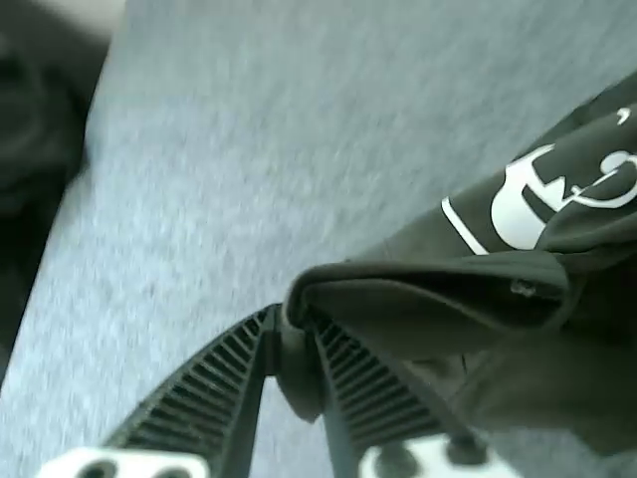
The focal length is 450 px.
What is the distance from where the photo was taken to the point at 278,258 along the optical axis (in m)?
0.365

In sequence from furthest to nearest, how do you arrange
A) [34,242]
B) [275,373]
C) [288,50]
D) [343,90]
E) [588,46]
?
[34,242] → [288,50] → [343,90] → [588,46] → [275,373]

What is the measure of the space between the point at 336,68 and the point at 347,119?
0.186 feet

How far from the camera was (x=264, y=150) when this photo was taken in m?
0.406

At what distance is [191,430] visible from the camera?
84 millimetres

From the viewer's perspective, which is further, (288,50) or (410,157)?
(288,50)

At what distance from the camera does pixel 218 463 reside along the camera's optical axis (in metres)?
0.077

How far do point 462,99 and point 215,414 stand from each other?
324mm

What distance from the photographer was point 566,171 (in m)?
0.207

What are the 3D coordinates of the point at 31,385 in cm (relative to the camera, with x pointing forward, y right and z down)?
(42.1, -26.6, 13.6)

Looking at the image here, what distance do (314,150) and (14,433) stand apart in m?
0.375

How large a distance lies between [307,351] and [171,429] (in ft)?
0.151

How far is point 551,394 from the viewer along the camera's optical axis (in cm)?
23.9

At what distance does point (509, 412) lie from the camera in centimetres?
24.5

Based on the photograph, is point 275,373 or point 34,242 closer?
point 275,373

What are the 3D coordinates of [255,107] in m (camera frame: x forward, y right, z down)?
(0.427, -0.058, -0.126)

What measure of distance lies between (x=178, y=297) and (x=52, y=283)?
161mm

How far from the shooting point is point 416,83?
36.8 centimetres

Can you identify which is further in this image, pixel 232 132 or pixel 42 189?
pixel 42 189

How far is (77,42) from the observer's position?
25.26 inches

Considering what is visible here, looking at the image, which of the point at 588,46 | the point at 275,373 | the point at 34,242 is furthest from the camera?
the point at 34,242

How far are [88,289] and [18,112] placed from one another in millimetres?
191

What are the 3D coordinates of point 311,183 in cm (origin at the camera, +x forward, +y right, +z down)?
(37.6, -0.4, -4.7)
